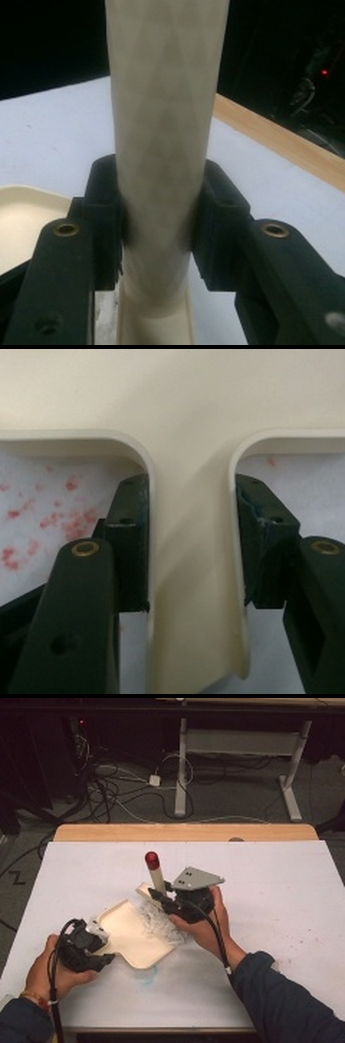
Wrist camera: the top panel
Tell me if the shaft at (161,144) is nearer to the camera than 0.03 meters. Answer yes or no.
no
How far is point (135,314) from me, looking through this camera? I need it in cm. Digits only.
11.5
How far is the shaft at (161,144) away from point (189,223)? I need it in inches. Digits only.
1.1
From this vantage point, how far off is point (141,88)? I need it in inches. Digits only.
2.5
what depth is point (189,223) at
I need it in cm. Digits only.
8.8
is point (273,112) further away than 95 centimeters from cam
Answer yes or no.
yes
